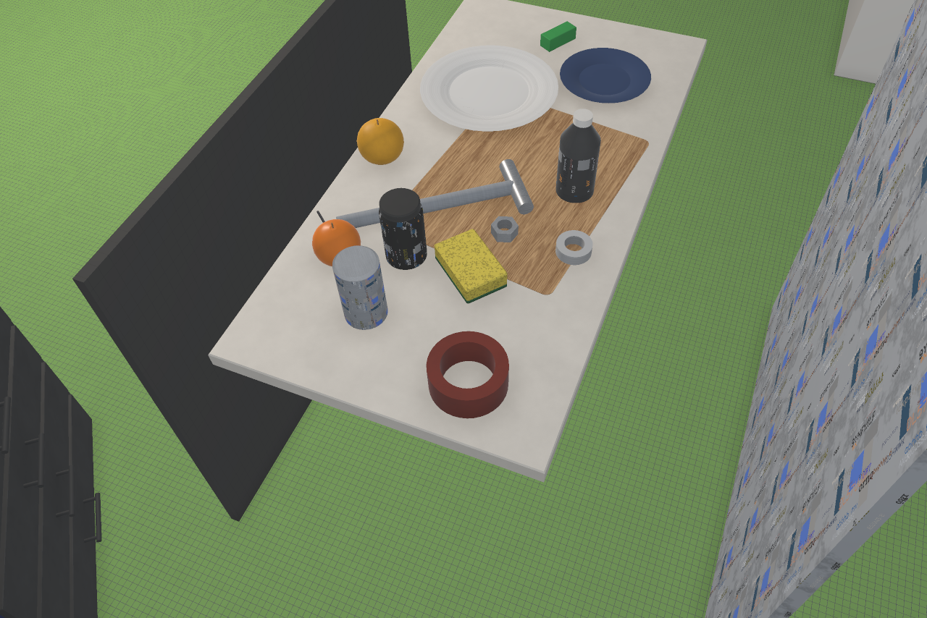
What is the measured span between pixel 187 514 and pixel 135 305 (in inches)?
29.81

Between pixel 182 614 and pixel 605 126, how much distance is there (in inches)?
52.09

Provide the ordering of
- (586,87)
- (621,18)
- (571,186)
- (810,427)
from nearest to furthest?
(810,427), (571,186), (586,87), (621,18)

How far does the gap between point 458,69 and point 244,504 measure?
41.96 inches

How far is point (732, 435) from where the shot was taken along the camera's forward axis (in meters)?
1.889

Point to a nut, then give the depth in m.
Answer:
[506,224], 1.288 m

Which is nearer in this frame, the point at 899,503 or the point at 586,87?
the point at 899,503

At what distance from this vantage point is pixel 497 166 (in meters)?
1.385

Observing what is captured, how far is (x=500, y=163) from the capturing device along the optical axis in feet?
4.461

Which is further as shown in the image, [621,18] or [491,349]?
[621,18]

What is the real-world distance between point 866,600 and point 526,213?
1.116m

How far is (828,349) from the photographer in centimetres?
122.0

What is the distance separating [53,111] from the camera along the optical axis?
8.925 feet

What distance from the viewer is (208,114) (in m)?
2.684

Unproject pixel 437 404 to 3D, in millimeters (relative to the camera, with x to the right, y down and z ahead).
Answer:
(-36, 132, 1088)

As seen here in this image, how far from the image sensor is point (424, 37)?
292.0 centimetres

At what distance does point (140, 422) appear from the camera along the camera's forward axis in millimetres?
1958

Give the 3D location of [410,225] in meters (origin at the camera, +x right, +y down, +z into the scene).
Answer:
(-0.079, -0.124, 1.165)
